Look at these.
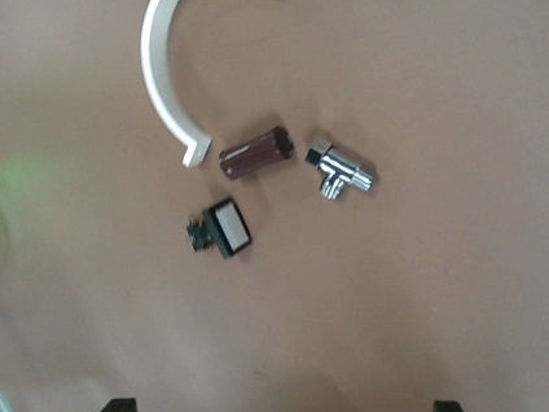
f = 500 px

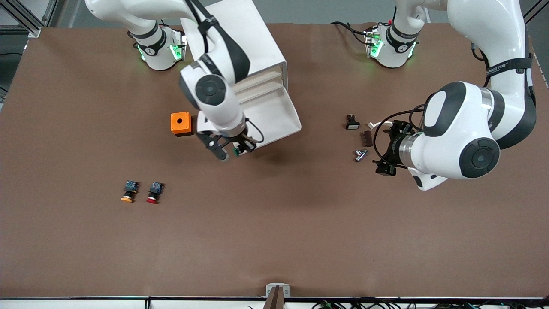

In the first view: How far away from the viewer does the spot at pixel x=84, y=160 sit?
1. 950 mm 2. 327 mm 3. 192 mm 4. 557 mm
4
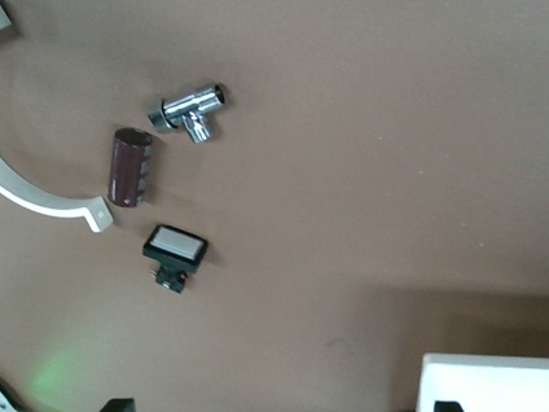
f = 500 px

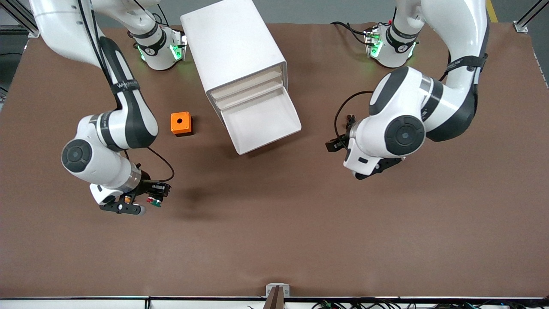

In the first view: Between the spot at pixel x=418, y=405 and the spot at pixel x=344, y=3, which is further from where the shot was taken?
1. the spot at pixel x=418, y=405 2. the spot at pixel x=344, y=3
1
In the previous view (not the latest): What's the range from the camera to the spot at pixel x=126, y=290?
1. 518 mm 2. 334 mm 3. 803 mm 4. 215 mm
1
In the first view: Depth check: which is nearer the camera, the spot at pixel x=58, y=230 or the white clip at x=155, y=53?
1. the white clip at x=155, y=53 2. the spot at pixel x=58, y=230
1
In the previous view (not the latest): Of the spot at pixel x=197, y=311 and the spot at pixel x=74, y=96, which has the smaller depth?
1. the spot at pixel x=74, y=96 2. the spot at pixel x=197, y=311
1
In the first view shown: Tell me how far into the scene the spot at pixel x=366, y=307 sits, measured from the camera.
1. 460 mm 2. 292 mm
1
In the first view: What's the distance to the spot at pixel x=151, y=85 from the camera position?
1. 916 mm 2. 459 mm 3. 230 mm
2
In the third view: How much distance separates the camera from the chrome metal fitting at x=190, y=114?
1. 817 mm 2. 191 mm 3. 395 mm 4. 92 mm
3
